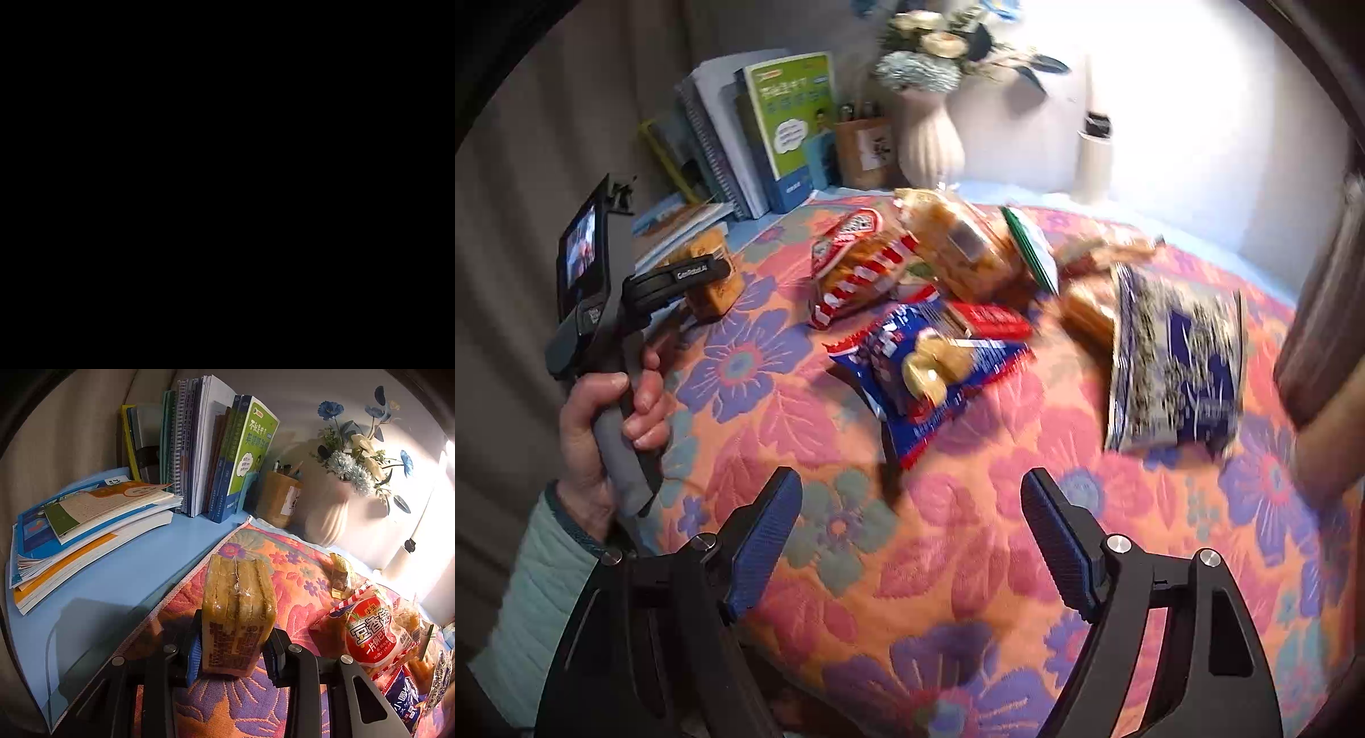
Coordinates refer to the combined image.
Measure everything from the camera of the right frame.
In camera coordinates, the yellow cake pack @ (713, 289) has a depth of 10.8 in.
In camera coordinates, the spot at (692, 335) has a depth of 11.3 in.
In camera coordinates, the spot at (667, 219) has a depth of 17.8 in.
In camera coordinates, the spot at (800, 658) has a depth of 4.7 in.
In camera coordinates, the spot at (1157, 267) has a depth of 10.7 in.
